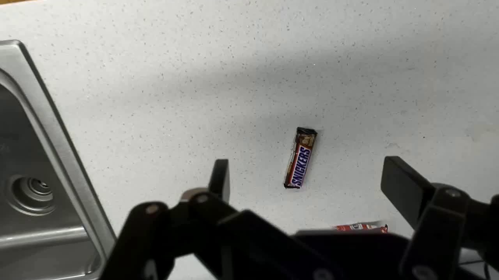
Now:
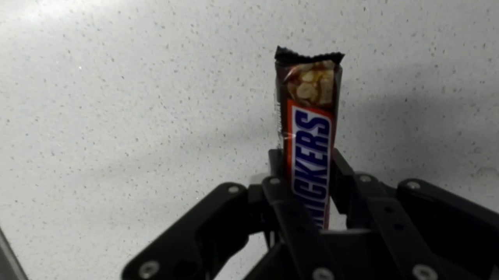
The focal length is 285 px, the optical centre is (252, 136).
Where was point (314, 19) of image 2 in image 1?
[312, 64]
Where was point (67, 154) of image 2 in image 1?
[150, 137]
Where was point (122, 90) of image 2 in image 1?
[194, 98]
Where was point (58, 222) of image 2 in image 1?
[137, 180]
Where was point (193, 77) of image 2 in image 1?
[240, 92]
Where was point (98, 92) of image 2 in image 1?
[178, 99]
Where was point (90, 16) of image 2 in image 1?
[179, 54]
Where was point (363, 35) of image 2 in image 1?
[337, 74]
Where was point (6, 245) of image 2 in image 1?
[94, 198]
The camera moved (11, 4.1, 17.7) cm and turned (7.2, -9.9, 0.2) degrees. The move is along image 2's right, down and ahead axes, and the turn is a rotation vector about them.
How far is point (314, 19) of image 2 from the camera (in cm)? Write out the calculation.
In image 1: (312, 64)
Lens distortion: small
With the camera's turn undone = (312, 64) rotated by (-7.2, 9.9, -0.2) degrees = (364, 98)
Shift in y = 98 - 19 = 79 px
Pixels from centre = 98 - 136 = -38 px
Depth = (focal length * move down - pixels from centre * move ahead) / shift = (285 * 4.1 - (-38) * 17.7) / 79 = (1168.5 - (-672.6)) / 79 = 1841.1 / 79 = 23.3 cm
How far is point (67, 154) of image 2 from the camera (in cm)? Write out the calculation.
In image 1: (150, 137)
Lens distortion: small
With the camera's turn undone = (150, 137) rotated by (-7.2, 9.9, -0.2) degrees = (202, 173)
Shift in x = 202 - 67 = 135 px
Pixels from centre = 202 - 252 = -50 px
Depth = (focal length * move right - pixels from centre * move ahead) / shift = (285 * 11 - (-50) * 17.7) / 135 = (3135 - (-885)) / 135 = 4020 / 135 = 29.8 cm
